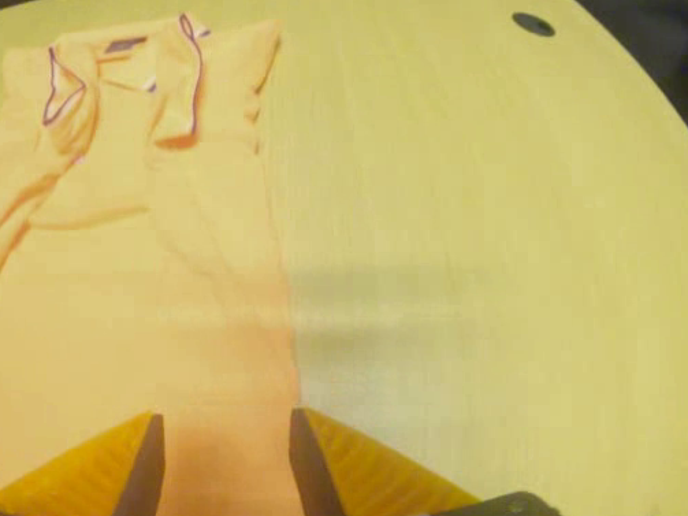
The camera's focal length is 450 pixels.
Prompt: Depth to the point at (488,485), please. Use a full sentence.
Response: Looking through the camera, the point at (488,485) is about 19.8 cm away.

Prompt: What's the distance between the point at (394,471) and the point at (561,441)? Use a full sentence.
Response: A string stretched from the point at (394,471) to the point at (561,441) would measure 16.1 cm.

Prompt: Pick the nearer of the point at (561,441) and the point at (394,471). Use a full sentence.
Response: In the depth comparison of the point at (561,441) and the point at (394,471), the closer one is the point at (394,471).

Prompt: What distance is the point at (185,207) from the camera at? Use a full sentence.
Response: The camera sees the point at (185,207) at a depth of 25.9 cm.

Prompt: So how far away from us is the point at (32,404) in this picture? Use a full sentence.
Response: The point at (32,404) has a depth from the camera of 18.1 cm.

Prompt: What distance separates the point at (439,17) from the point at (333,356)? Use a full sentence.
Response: The direct distance between the point at (439,17) and the point at (333,356) works out to 42.4 cm.

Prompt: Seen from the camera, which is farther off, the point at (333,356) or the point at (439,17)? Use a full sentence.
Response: From the camera's viewpoint, the farther of the point at (333,356) and the point at (439,17) is the point at (439,17).

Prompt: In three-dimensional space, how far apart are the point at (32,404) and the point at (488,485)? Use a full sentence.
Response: The distance from the point at (32,404) to the point at (488,485) is 25.1 cm.

